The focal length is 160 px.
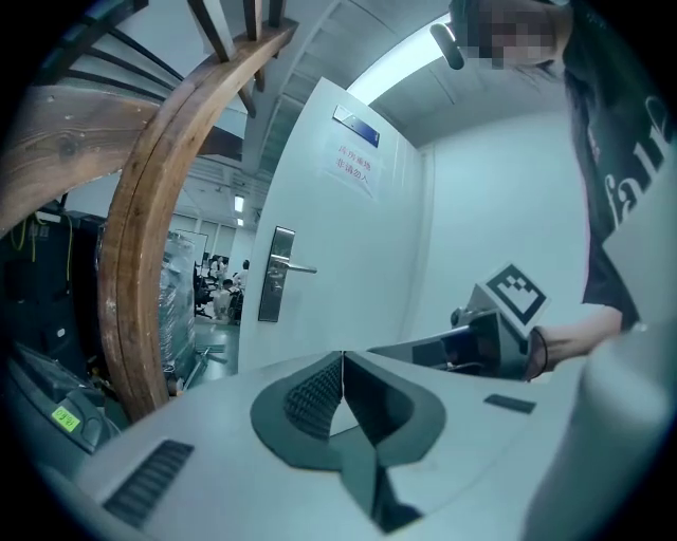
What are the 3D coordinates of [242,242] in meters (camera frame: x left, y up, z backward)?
(2.613, 0.780, -3.868)

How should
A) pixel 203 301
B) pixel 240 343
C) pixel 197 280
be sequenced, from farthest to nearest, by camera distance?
1. pixel 203 301
2. pixel 197 280
3. pixel 240 343

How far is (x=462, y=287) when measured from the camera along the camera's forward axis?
733 millimetres

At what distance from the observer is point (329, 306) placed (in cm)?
66.6

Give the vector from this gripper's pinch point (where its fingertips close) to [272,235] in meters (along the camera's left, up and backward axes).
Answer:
(0.242, 0.179, -0.409)

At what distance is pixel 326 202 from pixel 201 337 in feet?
6.721

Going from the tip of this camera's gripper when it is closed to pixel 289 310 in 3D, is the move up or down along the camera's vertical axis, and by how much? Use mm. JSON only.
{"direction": "down", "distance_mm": 93}

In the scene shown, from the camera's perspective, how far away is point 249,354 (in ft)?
1.657

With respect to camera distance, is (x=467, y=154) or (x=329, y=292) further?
(x=467, y=154)

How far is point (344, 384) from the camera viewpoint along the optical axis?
99mm

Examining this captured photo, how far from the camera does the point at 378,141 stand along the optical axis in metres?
0.730

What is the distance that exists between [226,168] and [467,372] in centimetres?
342.2

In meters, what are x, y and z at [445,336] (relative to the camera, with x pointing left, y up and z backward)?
(-0.098, -0.061, -0.127)

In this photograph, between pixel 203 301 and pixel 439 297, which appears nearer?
pixel 439 297

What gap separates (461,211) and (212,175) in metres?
3.966

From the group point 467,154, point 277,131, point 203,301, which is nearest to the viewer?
point 467,154

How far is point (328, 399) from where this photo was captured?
0.086 meters

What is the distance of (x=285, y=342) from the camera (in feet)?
1.893

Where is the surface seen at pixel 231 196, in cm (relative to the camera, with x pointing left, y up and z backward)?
(266.0, 184.8, -324.4)

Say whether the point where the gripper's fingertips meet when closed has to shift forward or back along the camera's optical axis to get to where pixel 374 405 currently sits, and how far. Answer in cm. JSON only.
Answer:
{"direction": "back", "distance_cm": 3.8}

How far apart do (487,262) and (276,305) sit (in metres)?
1.002

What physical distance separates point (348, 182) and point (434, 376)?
747 mm

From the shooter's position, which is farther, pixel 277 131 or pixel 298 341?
pixel 277 131

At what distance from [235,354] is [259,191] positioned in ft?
10.770

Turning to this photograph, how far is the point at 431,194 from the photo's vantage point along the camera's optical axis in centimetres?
92.6

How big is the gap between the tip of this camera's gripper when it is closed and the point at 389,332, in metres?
0.898

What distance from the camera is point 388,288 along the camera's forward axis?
85.3 centimetres
